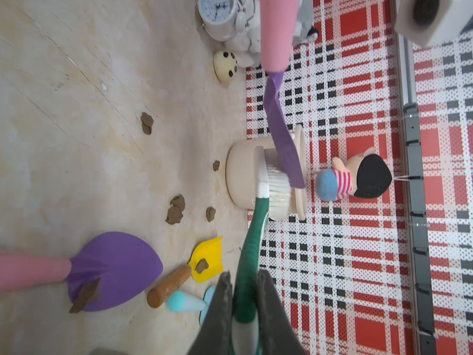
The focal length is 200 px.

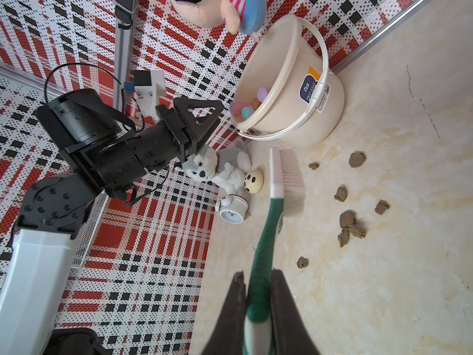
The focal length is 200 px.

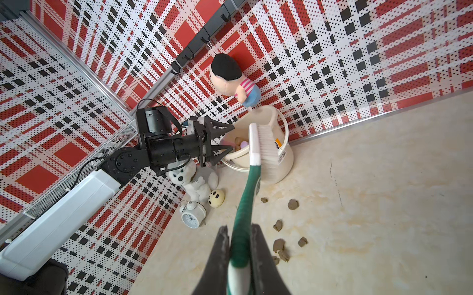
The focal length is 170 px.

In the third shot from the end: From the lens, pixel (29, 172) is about 169 millimetres away.
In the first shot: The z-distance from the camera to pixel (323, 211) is 605 millimetres.
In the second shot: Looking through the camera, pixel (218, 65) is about 573 millimetres away.
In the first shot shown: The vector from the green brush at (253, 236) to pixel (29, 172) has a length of 191 millimetres.
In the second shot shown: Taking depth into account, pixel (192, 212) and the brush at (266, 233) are 803 millimetres apart.
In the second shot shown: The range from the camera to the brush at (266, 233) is 120 millimetres.
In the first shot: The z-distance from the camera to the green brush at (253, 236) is 115 millimetres.
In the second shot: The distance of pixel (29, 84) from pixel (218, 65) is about 623 millimetres.
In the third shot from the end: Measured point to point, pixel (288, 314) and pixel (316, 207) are 327 millimetres apart.
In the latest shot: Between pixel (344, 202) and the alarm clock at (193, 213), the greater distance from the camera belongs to the alarm clock at (193, 213).
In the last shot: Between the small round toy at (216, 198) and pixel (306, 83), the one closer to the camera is pixel (306, 83).
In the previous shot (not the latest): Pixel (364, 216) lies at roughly 304 millimetres from the camera.
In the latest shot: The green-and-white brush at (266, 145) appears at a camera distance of 174 millimetres.
